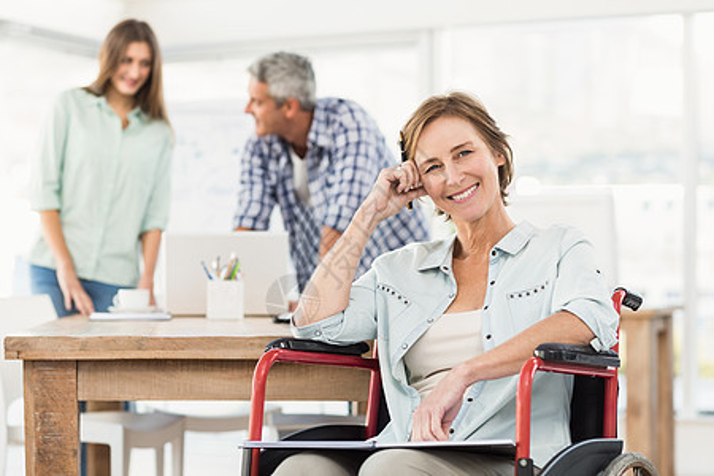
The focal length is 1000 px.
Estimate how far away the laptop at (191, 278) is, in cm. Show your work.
Endpoints: (162, 277), (294, 277)
Physical span ≈ 37.4 cm
Span in the image = 294 - 162 = 132 px
Distance from the camera = focal length * physical span / span in the image = 1000 * 37.4 / 132 = 283.3 cm
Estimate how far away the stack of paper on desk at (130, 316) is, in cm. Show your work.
Endpoints: (89, 316), (171, 316)
Physical span ≈ 22.4 cm
Span in the image = 171 - 89 = 82 px
Distance from the camera = focal length * physical span / span in the image = 1000 * 22.4 / 82 = 273.2 cm
